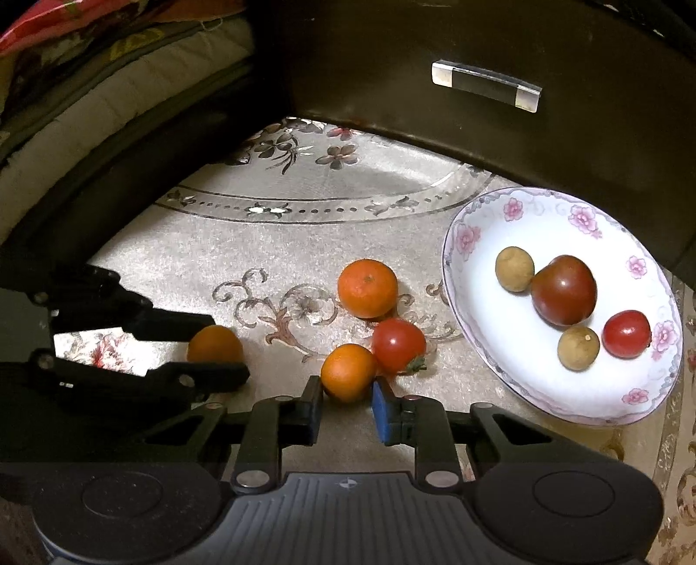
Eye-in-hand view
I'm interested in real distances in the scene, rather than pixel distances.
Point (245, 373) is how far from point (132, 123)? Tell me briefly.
I'd say 29.1 cm.

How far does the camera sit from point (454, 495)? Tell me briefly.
It's about 5.0 cm away.

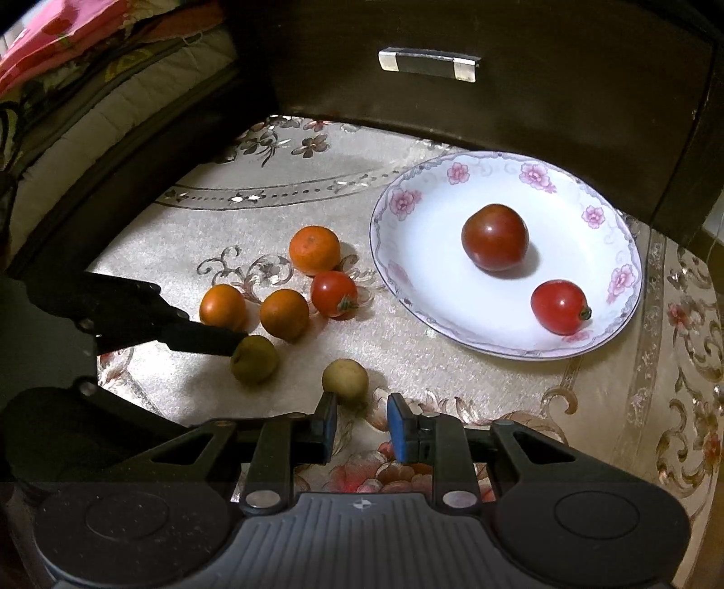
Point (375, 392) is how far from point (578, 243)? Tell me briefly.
I'd say 17.8 cm.

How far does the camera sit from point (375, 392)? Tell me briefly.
It's about 18.4 cm away.

